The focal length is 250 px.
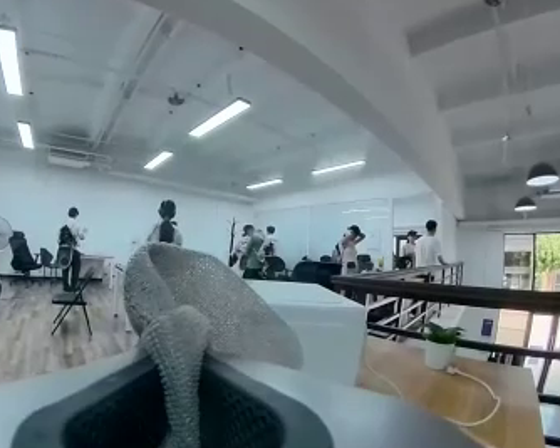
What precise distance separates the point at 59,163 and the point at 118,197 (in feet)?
5.377

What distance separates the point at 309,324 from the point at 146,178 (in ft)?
20.229

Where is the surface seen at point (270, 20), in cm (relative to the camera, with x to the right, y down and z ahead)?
(2.6, -95.9, 106.4)

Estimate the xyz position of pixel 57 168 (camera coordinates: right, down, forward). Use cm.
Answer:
(-496.9, -136.4, 426.1)

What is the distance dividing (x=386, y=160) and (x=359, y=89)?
4.598 m

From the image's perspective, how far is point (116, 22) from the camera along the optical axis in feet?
6.400

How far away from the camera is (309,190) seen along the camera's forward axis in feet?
22.512

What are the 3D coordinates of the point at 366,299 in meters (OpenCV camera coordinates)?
(0.488, 0.406, 1.444)

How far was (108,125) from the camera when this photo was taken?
3914 mm

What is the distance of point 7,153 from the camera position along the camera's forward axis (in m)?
3.405

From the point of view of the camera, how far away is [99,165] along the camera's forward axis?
4736mm

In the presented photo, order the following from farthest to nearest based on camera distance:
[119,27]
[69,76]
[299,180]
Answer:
[299,180]
[69,76]
[119,27]

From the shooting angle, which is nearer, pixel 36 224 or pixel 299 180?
pixel 36 224

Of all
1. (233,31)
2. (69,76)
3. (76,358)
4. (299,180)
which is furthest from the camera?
(299,180)

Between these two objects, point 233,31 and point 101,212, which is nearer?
point 233,31

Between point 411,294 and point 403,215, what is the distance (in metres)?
5.003

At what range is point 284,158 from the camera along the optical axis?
6.867m

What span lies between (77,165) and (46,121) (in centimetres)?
129.9

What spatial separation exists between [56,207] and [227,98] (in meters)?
4.500

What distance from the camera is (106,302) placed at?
3.588m

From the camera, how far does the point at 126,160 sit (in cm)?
519.7

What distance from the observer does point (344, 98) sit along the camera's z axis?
1.736 metres

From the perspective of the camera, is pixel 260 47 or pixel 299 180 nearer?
pixel 260 47
